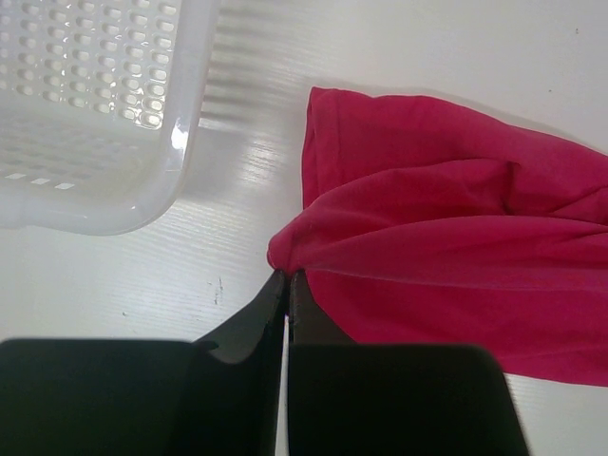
Looking at this photo, what's the depth of the surface at (561, 156)? Tell me briefly. Answer: 239 mm from the camera.
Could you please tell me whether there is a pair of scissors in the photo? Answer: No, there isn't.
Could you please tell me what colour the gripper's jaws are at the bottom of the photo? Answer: The gripper's jaws are black.
Determine whether the surface at (424, 158) is positioned at a distance of less than 570 mm from the camera. Yes or no? Answer: yes
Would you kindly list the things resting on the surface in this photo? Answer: A red cloth and a white plastic basket
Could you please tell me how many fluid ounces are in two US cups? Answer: 16 US fluid ounces
how far is the red cloth seen at (446, 256) from the surface at (280, 27) in real life
Tell me briefly. Answer: Just about 175 mm.
What is the distance between the camera and the red cloth seen at (446, 256)? Tell me briefly. Answer: Looks like 226 mm.
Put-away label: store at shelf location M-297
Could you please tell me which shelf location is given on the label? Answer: M-297
